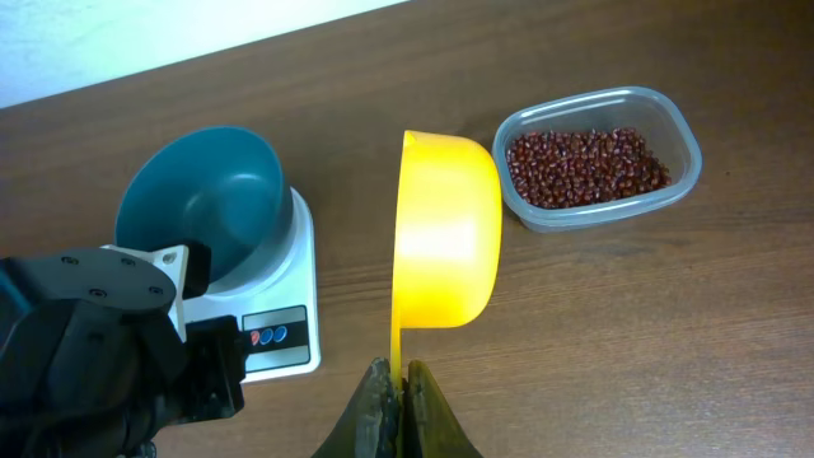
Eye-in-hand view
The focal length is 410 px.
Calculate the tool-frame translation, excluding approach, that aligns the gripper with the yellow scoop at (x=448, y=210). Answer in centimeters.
Right 1.1 centimetres, up 3.3 centimetres.
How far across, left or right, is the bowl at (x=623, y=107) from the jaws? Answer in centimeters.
Right 20.1 centimetres.
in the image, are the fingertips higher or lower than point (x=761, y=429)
Higher.
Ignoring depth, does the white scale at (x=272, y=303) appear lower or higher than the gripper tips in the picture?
Higher.
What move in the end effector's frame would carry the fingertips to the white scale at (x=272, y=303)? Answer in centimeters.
Left 13.1 centimetres, down 16.6 centimetres, forward 26.8 centimetres.
